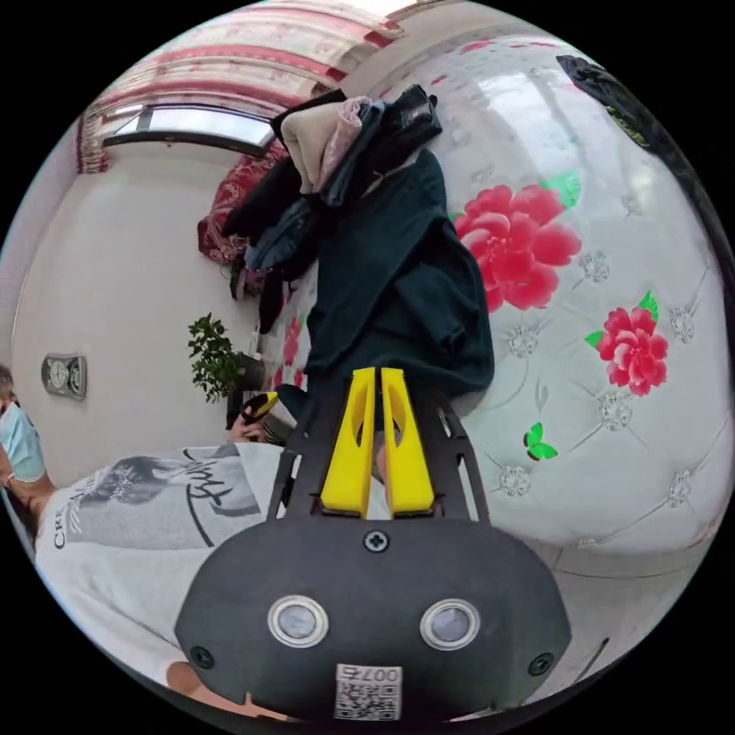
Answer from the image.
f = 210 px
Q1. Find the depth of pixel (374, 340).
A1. 44.2 centimetres.

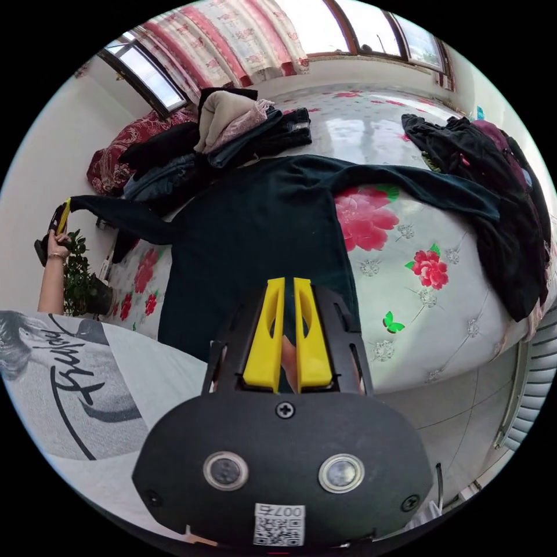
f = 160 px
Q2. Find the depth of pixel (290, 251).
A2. 37.0 centimetres.

